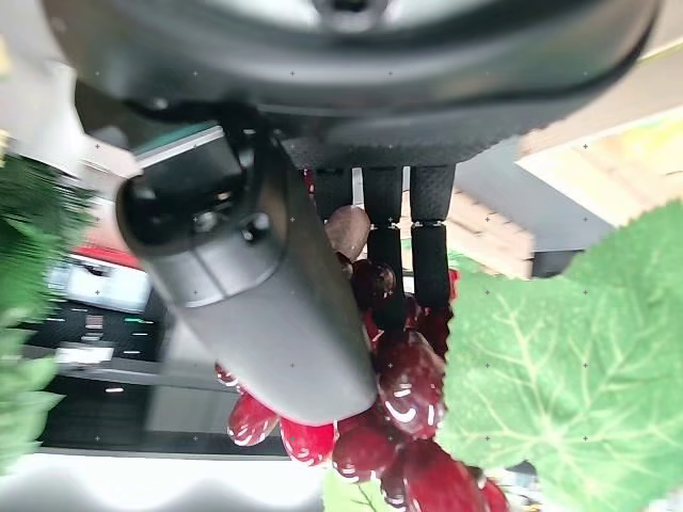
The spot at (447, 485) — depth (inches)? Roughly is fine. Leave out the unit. 4
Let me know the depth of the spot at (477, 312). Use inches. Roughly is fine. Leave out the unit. 3
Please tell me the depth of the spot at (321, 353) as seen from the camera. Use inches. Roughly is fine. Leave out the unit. 3
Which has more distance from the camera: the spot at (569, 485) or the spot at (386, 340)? spot at (386, 340)
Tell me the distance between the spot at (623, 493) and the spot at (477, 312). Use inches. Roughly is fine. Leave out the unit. 2
